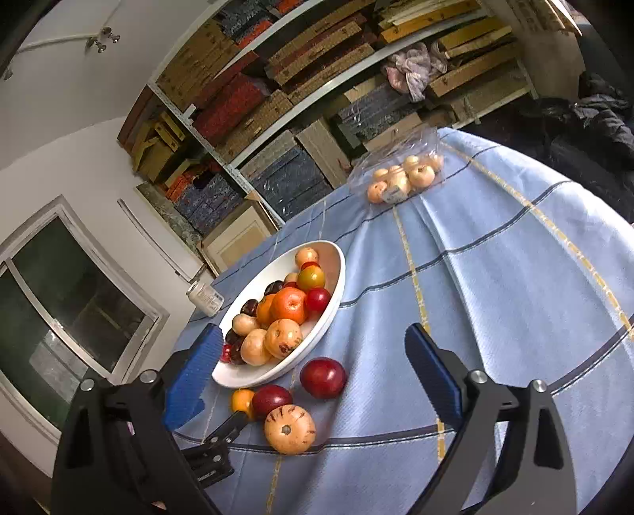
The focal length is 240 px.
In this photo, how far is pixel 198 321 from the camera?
61.2 cm

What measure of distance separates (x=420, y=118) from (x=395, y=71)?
290 millimetres

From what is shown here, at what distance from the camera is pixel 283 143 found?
1.268 metres

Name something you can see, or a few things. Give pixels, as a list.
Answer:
- bowl [337,277]

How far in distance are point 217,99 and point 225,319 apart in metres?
1.197

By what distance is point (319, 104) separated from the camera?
3.865 ft

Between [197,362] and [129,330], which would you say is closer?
[197,362]

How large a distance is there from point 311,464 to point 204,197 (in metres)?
1.737

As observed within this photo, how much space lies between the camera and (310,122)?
1.252 meters

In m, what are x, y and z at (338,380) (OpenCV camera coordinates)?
(0.022, 0.102, 0.190)

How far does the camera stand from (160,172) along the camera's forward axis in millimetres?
1470

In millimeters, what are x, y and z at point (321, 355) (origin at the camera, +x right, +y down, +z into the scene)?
(9, 103, 250)

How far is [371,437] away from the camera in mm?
146

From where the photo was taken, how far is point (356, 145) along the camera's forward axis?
51.52 inches

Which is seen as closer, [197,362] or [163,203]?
[197,362]

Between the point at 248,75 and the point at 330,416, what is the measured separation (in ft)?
4.847

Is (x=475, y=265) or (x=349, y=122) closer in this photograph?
(x=475, y=265)

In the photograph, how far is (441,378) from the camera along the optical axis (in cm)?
7.2
